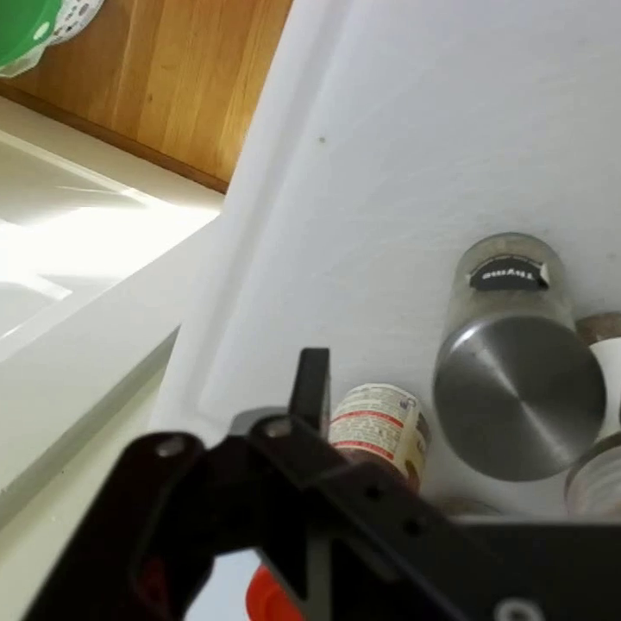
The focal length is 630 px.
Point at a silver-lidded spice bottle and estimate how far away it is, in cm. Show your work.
Position in the image: (519, 389)
Opposite edges: (433, 387), (578, 335)
Apparent size = √((578 - 433)² + (387 - 335)²) = 154 px
Real size ≈ 3.9 cm
Depth = focal length · real size / apparent size = 630 · 3.9 / 154 = 16.0 cm
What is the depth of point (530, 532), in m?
0.094
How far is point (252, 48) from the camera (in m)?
1.180
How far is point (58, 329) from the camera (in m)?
0.580
